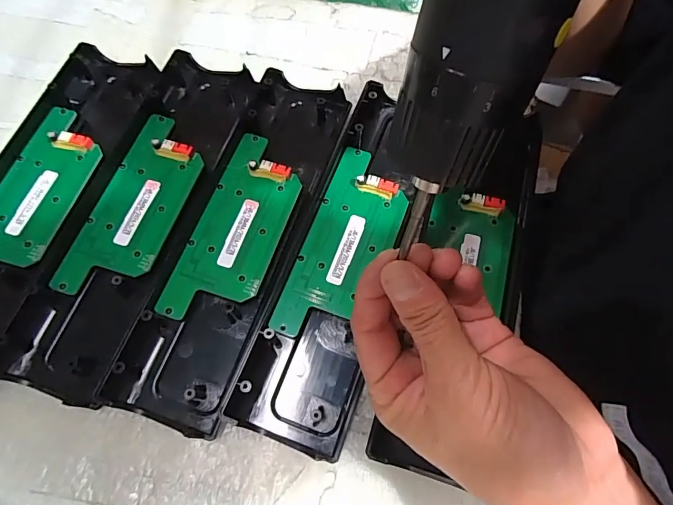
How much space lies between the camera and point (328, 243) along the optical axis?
26.8 centimetres

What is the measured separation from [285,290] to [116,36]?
267mm

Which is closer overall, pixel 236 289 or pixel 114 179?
pixel 236 289

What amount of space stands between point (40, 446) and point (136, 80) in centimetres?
25.5

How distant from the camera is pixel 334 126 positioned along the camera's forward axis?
1.019 feet

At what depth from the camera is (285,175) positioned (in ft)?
0.925

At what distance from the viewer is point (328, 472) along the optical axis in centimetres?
23.0

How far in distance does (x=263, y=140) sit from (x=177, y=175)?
0.065 metres

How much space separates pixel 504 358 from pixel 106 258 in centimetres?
23.7

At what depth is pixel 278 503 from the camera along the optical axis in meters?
0.223

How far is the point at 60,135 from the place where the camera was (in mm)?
289

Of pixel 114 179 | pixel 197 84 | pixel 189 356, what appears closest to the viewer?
pixel 189 356

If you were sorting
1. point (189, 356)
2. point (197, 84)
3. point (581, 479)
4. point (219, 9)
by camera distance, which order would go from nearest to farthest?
point (581, 479)
point (189, 356)
point (197, 84)
point (219, 9)

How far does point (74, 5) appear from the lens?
354 mm

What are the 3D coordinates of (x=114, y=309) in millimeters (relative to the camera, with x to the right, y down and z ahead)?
(-136, 35, 253)

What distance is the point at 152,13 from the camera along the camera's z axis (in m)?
0.354

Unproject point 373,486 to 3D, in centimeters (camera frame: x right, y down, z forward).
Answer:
(2.0, 12.8, 22.6)

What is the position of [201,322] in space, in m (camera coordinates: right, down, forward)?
(-0.083, 0.044, 0.257)

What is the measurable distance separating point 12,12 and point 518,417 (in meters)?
0.474

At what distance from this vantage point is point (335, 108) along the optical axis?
31.6 cm

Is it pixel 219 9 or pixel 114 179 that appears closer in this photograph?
pixel 114 179

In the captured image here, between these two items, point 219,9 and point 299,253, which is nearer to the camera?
point 299,253

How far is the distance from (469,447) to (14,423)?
0.249 meters
